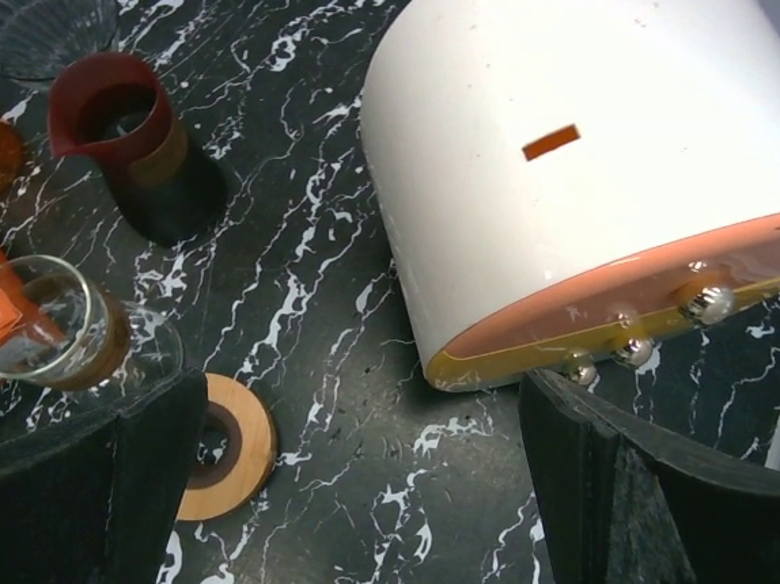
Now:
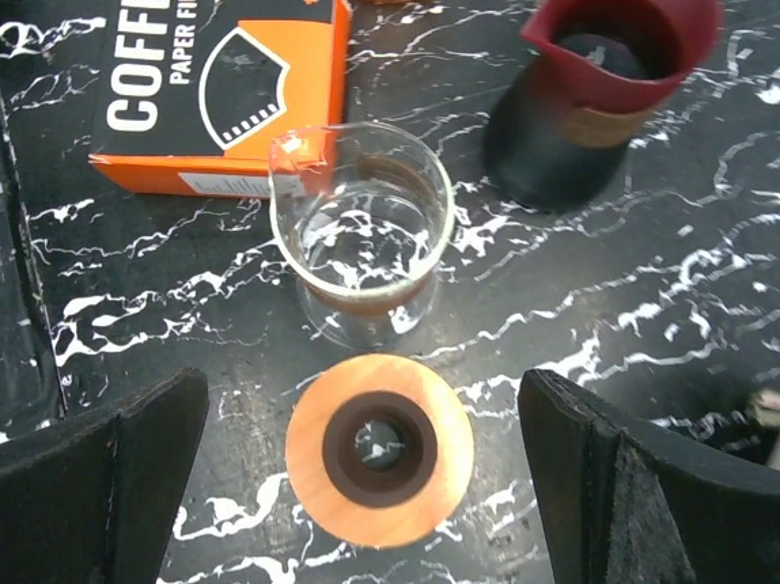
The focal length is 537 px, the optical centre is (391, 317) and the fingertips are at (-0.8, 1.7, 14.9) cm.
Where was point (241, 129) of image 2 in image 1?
out of view
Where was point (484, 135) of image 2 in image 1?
[126, 219]
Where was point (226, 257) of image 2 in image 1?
[20, 429]
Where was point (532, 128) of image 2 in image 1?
[137, 194]
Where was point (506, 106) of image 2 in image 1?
[119, 194]
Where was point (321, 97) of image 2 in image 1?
out of view
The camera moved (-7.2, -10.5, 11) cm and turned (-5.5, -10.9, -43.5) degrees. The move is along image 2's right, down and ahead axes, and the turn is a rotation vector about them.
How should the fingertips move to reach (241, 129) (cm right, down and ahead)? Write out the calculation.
Match in image 1: out of view, so can't triangulate
Estimated depth ~ 29.8 cm
Right of the camera = (x - centre x) * depth / focal length = (241 - 391) * 29.8 / 537 = -8.3 cm
Down from the camera = (y - centre y) * depth / focal length = (129 - 317) * 29.8 / 537 = -10.4 cm
From the fingertips = (right, down, depth) - fingertips = (-8.3, -10.4, 29.8) - (-0.8, 1.7, 14.9) = (-7.5, -12.1, 14.9) cm
Would the fingertips close on that exact spot? no
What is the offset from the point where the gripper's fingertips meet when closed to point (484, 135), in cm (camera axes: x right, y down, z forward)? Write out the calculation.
Match in image 1: (126, 219)
Lens distortion: small
With the camera's turn undone = (126, 219) rotated by (5.5, 10.9, 43.5) degrees = (380, 58)
Disparity in x = 380 - 484 = -104 px
Pixels from centre = 380 - 391 = -11 px
Depth = (focal length * move right - pixels from centre * move ahead) / disparity = (537 * (-7.2) - (-11) * 11) / (-104) = (-3866.4 - (-121)) / (-104) = -3745.4 / (-104) = 36.0 cm
Right of the camera = (x - centre x) * depth / focal length = (484 - 391) * 36.0 / 537 = 6.2 cm
Down from the camera = (y - centre y) * depth / focal length = (135 - 317) * 36.0 / 537 = -12.2 cm
From the fingertips = (right, down, depth) - fingertips = (6.2, -12.2, 36.0) - (-0.8, 1.7, 14.9) = (7.0, -13.9, 21.1) cm
Would the fingertips close on that exact spot? no
